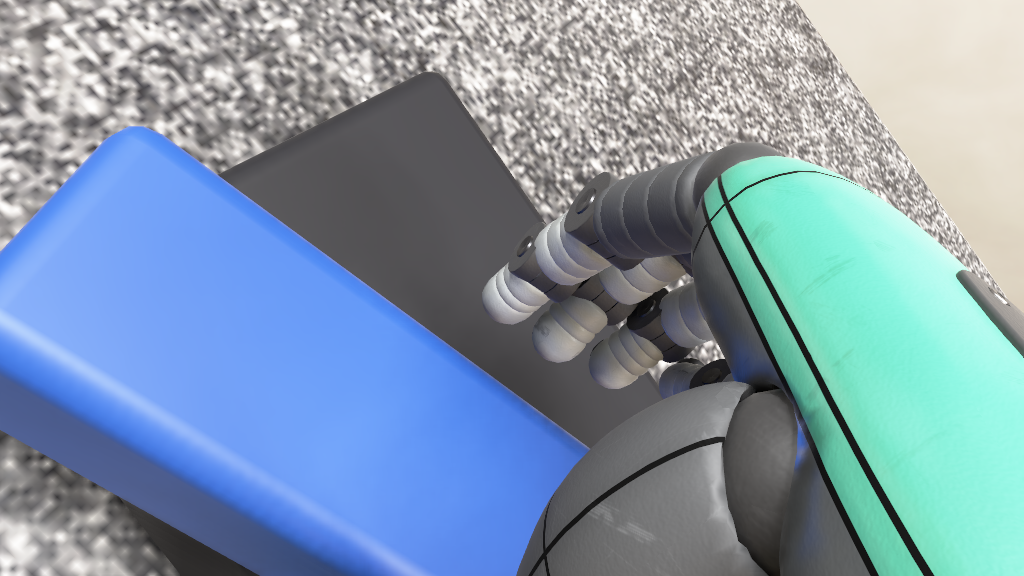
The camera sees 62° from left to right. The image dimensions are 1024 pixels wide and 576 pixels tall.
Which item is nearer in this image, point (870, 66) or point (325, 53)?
point (325, 53)

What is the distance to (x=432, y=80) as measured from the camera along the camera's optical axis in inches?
11.84

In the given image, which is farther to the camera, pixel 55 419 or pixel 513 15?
pixel 513 15

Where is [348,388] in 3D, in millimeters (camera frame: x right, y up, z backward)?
(-35, -22, -185)

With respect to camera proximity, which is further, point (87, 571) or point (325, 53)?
point (325, 53)

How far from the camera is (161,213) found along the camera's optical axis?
173mm

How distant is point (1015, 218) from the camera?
215.5cm

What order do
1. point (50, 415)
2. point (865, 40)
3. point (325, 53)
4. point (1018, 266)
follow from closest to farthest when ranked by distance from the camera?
point (50, 415) < point (325, 53) < point (865, 40) < point (1018, 266)

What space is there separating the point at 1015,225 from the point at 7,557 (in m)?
2.404

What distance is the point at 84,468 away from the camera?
18.2cm

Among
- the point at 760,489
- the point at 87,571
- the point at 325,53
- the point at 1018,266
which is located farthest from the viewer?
the point at 1018,266

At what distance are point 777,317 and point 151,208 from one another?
0.127 meters

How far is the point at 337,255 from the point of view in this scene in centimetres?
25.4

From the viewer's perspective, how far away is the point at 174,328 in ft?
0.548

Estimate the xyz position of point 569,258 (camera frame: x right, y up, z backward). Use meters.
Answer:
(0.013, 0.007, -0.190)

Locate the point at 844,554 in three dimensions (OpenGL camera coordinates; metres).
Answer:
(0.031, -0.025, -0.080)

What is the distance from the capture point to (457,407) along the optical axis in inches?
7.90

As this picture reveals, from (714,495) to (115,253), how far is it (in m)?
0.125

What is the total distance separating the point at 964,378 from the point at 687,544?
0.034m

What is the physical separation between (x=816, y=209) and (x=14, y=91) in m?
0.259

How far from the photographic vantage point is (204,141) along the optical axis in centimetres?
30.7

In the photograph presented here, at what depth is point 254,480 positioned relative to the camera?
16.7 centimetres
